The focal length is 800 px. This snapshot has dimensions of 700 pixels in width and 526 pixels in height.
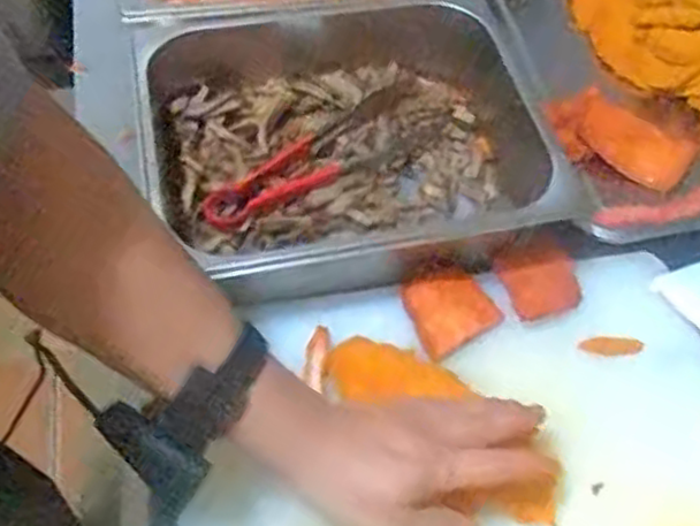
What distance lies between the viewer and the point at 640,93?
813mm

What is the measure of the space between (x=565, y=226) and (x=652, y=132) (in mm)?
161

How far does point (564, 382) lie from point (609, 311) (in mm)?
76

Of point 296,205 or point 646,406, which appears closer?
point 646,406

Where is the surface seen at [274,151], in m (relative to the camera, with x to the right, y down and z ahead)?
(-0.067, -0.100, 0.704)

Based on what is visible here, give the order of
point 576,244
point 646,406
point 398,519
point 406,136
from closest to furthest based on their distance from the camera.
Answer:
point 398,519, point 646,406, point 576,244, point 406,136

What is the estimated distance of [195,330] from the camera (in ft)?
1.385

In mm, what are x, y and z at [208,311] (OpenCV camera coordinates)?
(-76, 25, 430)

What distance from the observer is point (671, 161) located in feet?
2.400

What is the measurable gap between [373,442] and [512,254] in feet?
0.785

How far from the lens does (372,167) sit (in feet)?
2.356

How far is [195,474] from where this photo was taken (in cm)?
46.2

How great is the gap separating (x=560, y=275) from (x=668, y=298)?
91 millimetres

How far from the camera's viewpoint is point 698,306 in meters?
0.663

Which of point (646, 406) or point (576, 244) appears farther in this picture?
point (576, 244)

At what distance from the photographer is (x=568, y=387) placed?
0.609 metres

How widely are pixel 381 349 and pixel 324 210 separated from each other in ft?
0.453

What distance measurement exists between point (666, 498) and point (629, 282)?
17.1cm

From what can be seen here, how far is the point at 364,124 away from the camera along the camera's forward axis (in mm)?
734

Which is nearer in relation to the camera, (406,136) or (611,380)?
(611,380)

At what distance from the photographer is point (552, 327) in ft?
2.085

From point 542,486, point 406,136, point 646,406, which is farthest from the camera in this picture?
point 406,136

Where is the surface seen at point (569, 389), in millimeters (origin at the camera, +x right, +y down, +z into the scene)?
(164, 94, 608)
